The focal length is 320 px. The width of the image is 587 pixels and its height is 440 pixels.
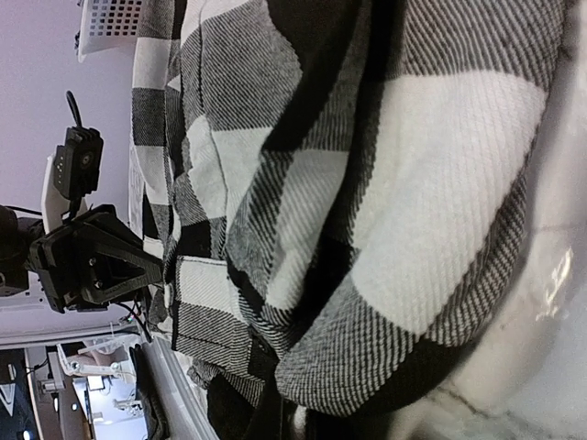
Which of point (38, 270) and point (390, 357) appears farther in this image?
point (38, 270)

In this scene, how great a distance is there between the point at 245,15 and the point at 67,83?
0.68 m

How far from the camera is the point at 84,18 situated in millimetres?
330

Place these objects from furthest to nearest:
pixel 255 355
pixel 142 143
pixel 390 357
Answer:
pixel 142 143 → pixel 255 355 → pixel 390 357

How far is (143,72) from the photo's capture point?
18.3cm

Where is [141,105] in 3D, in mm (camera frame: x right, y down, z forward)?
(-97, -75, 190)

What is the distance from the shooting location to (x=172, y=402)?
41.6 cm

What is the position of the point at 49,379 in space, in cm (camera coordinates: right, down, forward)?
(-71.8, 49.1, 68.8)

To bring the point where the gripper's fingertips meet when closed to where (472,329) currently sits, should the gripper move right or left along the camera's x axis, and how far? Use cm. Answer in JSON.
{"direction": "right", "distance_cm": 3.3}

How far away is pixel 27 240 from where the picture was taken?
0.750 ft

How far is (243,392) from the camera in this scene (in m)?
0.10

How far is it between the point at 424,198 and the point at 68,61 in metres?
0.76

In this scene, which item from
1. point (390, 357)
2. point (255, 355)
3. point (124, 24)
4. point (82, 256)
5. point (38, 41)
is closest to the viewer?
point (390, 357)

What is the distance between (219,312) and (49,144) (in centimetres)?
68.4

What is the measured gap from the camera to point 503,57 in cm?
3.5

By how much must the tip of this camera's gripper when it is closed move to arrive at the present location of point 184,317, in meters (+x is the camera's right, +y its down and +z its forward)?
(-0.045, -0.009, 0.034)

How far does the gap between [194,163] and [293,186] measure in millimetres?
62

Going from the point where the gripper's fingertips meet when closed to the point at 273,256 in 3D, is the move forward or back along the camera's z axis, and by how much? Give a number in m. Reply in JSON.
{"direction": "back", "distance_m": 0.019}

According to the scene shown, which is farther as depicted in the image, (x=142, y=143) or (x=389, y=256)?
(x=142, y=143)

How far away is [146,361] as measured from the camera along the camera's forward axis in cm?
71.0

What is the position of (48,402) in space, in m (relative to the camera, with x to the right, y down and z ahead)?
(-0.729, 0.568, 0.661)

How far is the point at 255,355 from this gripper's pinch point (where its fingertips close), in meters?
0.01

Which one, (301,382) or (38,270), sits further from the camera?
(38,270)

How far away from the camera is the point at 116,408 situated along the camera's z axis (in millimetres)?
3010

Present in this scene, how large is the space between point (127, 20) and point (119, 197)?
1.362 ft

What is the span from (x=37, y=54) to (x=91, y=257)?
1.963ft

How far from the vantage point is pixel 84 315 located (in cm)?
70.8
